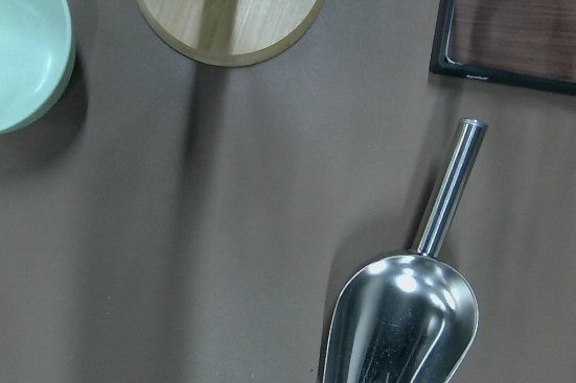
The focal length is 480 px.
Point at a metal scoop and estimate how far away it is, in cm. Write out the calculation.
Location: (404, 326)
Edge pixels: (385, 257), (477, 317)
Size in pixels = sqrt((477 - 385)^2 + (317 - 257)^2) = 110 px
Real size: about 7.5 cm
Distance from the camera = focal length * real size / size in pixels = 480 * 7.5 / 110 = 32.7 cm
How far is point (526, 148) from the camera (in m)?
0.370
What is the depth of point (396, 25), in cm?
36.9
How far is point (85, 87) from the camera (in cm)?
37.0
